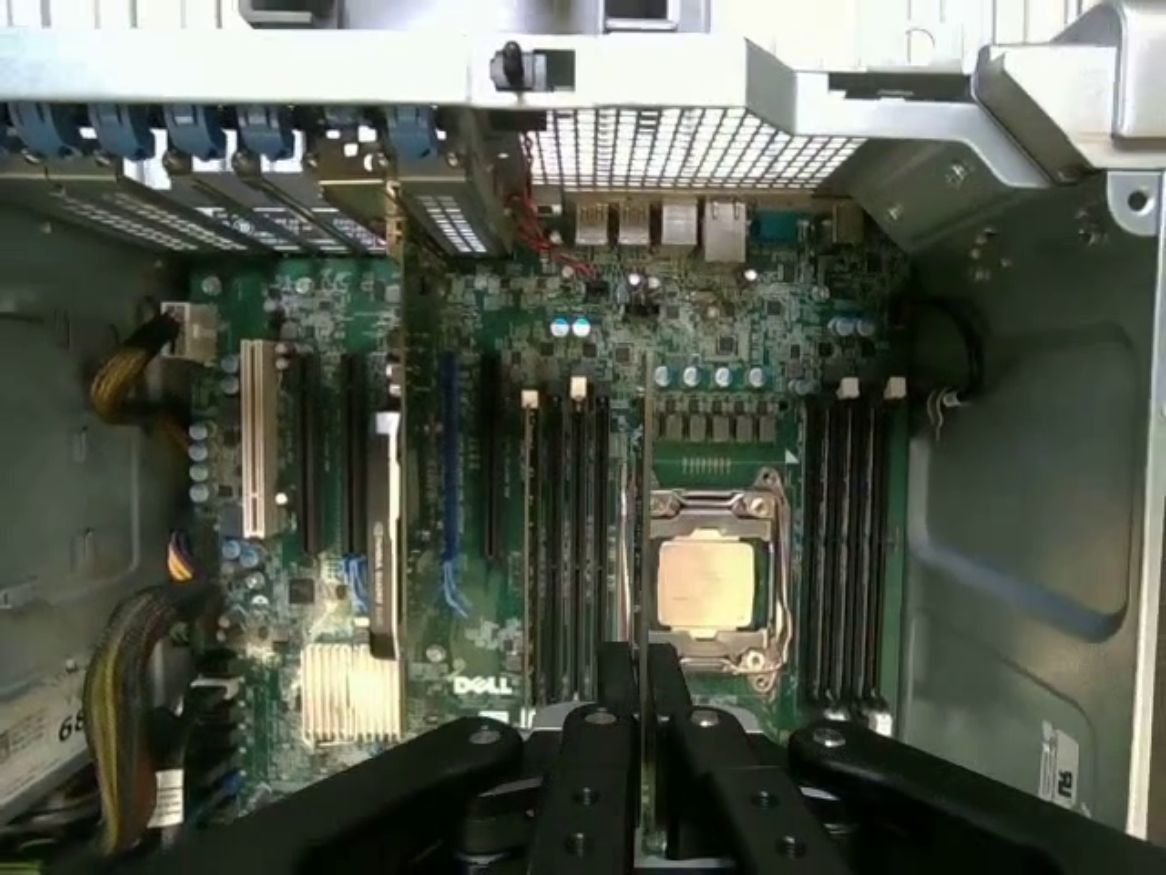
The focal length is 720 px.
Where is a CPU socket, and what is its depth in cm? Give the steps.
Pixel: (718, 606)
Edge pixels: (715, 492), (718, 672)
Size in the image = sqrt((718 - 715)^2 + (672 - 492)^2) = 180 px
Actual size: about 8.2 cm
Distance = focal length * actual size / size in the image = 720 * 8.2 / 180 = 32.8 cm
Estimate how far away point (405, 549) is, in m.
0.253
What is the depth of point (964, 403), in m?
0.284
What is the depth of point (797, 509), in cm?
32.4
